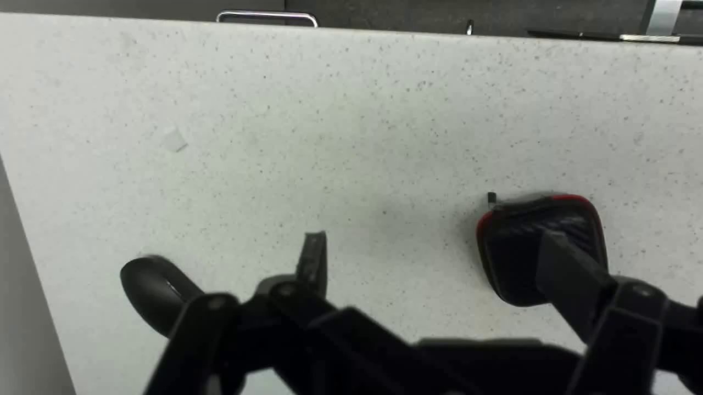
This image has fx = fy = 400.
### Of the two, pixel (180, 351) and pixel (478, 193), which one is farther back?
pixel (478, 193)

### What distance separates pixel (3, 232) from the camera?
0.425 m

### Give me the range from the camera to pixel (13, 300).
0.458 m

### Give an estimate of the distance between pixel (180, 351) and pixel (70, 227).
0.388 m

### Depth of pixel (177, 213) from the viewer?
0.356 m

### Where along the depth axis is pixel (70, 227), counting from the camera?
0.396 m

